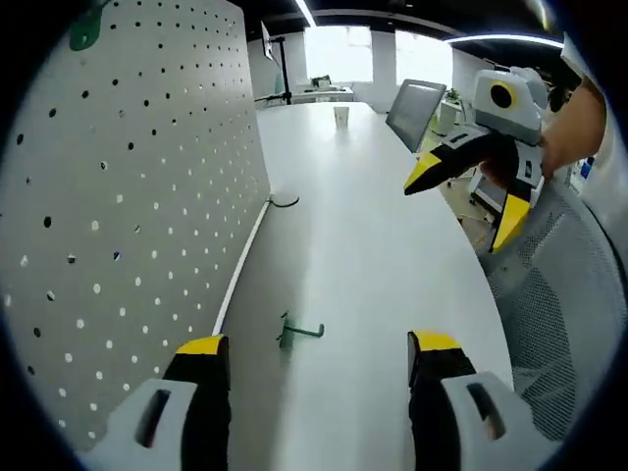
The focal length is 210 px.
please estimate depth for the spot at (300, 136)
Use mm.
695 mm
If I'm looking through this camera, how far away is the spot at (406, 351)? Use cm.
17.9 cm
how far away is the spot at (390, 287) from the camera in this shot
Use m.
0.238 m
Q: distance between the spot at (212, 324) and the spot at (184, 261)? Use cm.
8.4 cm
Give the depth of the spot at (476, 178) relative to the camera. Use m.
0.970 m
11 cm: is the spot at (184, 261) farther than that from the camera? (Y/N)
Y
